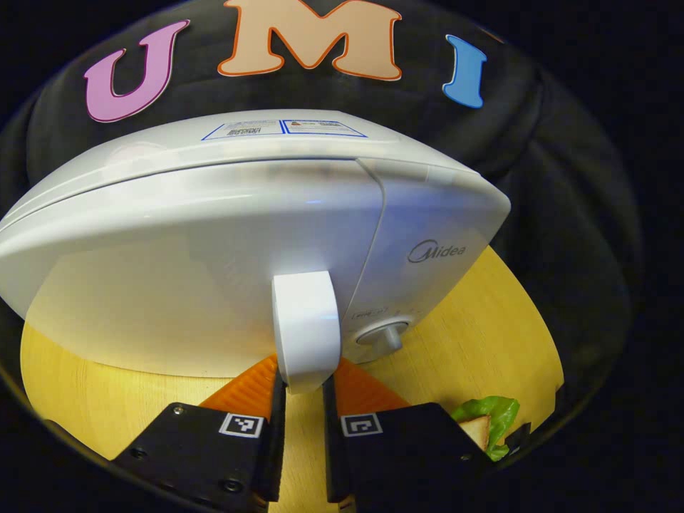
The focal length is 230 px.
the point at (148, 315) camera distance:
77 mm
lens-to-point at (419, 197) distance:
74 mm
nearer item, the point at (485, 278) vs the point at (271, 427):
the point at (271, 427)
